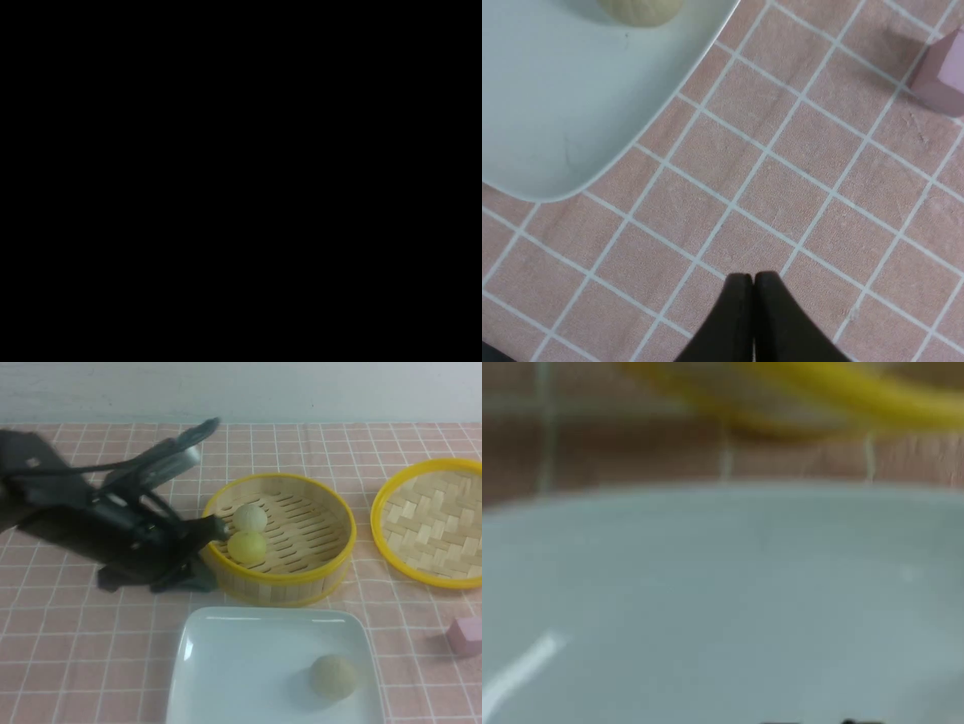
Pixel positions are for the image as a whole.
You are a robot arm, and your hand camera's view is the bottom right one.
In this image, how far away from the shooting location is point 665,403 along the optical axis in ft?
0.800

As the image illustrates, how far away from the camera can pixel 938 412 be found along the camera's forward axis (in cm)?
20.6

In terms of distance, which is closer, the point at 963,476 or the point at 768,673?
the point at 768,673

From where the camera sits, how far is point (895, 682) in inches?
10.88

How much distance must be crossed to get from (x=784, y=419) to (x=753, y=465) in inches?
1.11

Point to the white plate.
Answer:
(615, 630)

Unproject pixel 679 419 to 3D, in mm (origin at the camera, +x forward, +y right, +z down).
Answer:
(246, -11, -32)

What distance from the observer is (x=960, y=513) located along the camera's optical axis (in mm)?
275

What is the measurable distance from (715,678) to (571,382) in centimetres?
8.4

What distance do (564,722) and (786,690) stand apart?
2.46 inches

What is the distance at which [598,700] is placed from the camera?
0.753 ft

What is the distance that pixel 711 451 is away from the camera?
25.1cm

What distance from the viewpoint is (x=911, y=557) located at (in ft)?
0.903

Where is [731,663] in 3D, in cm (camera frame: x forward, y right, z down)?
(24.6, 0.2, 3.2)

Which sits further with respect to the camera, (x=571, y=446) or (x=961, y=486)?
(x=961, y=486)

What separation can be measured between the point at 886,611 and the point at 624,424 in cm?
9.5

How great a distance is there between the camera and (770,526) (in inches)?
9.76

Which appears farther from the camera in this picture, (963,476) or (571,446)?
(963,476)
